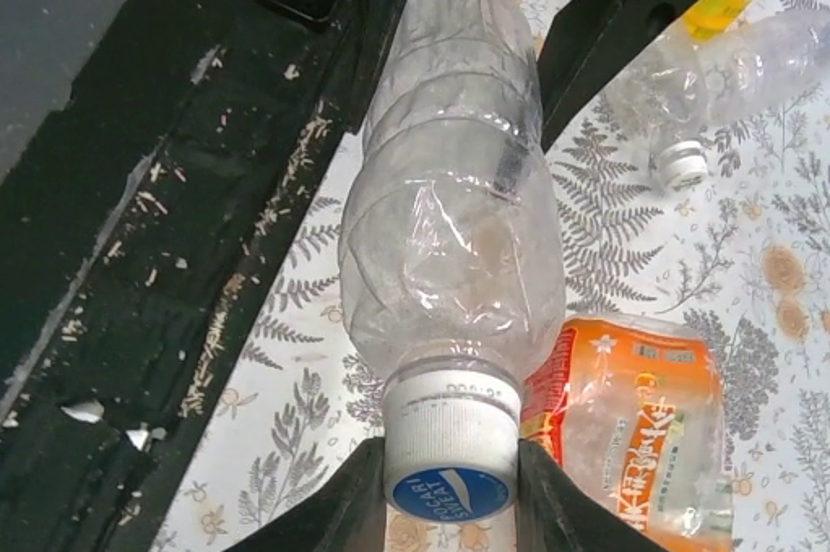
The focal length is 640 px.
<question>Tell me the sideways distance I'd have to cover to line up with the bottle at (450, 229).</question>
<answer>Approximately 0.001 metres to the left.</answer>
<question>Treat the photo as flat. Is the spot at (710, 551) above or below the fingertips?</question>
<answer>The spot at (710, 551) appears below the fingertips in the photo.</answer>
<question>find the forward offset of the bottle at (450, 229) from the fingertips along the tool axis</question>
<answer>0.045 metres or so.</answer>
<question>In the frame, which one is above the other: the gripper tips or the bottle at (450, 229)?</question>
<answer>In the frame, the bottle at (450, 229) is above the gripper tips.</answer>
